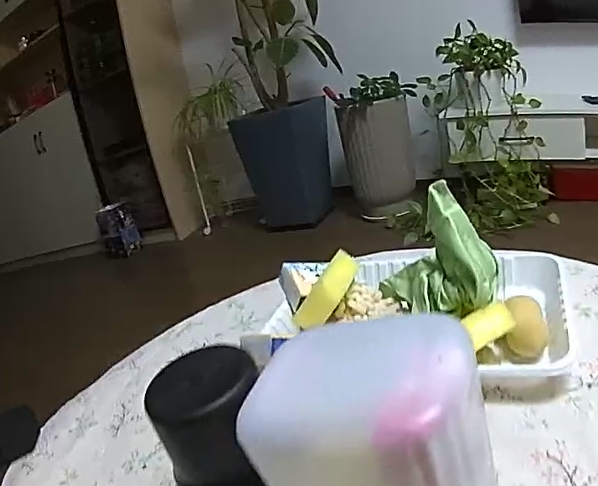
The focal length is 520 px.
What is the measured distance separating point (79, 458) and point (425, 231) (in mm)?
1582

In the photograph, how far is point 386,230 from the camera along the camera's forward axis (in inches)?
78.77

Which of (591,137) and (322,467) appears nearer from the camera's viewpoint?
(322,467)

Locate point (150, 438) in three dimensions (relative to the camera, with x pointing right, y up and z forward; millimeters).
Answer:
(-137, -160, 416)

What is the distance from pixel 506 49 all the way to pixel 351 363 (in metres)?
1.846

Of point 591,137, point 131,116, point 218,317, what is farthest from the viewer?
point 131,116

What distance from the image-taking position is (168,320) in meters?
1.828

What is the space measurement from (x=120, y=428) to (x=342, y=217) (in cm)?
187.9

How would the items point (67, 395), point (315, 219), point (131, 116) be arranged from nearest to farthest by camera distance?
point (67, 395) < point (315, 219) < point (131, 116)

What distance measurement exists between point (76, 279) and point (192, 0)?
1.567m

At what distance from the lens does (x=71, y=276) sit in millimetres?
2765

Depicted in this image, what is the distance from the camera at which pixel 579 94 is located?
185.0 centimetres

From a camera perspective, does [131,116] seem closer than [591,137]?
No

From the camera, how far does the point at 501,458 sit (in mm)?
290

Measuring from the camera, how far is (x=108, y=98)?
2.558 m

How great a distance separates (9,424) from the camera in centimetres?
15.0

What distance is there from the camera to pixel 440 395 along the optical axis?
18.7cm

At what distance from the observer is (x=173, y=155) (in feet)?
8.553

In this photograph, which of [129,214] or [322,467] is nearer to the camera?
[322,467]

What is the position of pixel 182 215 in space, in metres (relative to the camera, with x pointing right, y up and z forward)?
(-0.617, 0.161, 2.671)

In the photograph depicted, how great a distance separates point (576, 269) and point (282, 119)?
166.8 cm

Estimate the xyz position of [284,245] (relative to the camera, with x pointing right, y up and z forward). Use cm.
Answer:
(-6.2, -0.8, 216.7)

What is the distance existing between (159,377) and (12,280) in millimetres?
3622
